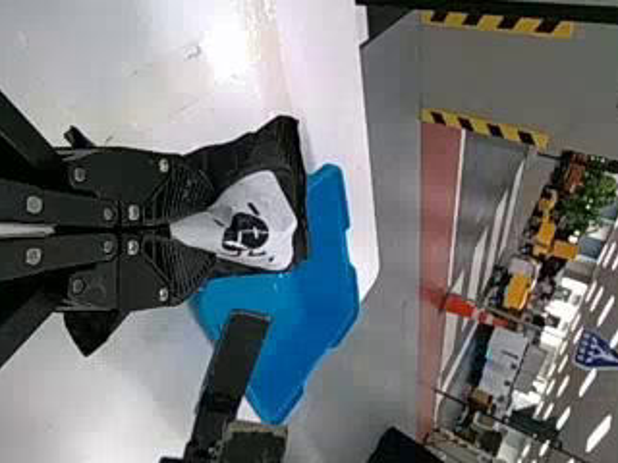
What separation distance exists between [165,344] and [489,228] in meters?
5.907

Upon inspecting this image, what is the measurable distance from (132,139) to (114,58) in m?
0.065

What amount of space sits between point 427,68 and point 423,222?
1.390 metres

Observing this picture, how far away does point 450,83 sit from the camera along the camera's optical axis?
240.0 centimetres

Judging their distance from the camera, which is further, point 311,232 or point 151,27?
point 311,232

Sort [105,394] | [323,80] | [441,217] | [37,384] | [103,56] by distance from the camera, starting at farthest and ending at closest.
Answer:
[441,217]
[323,80]
[105,394]
[37,384]
[103,56]

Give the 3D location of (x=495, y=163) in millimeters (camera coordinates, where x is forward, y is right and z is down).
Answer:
(4743, 2200, -810)

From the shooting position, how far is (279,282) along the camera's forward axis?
0.607 m

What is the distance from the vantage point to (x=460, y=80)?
235.1cm

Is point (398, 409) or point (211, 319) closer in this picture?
point (211, 319)

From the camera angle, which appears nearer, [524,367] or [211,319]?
[211,319]

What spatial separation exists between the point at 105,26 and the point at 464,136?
11.838 feet

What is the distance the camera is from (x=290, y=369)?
0.619 meters

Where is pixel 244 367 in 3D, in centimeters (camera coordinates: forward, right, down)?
(27.3, -4.1, 8.8)

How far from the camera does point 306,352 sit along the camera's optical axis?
637mm

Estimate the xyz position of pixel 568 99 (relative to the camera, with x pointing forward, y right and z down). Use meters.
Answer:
(2.043, 1.349, -0.689)

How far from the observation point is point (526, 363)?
23.296ft

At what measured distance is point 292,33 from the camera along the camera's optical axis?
1.548 feet

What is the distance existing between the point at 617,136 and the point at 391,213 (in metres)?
1.372

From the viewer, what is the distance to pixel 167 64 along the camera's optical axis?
1.213ft

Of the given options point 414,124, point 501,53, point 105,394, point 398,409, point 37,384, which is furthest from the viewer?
point 398,409

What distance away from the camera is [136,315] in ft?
1.407
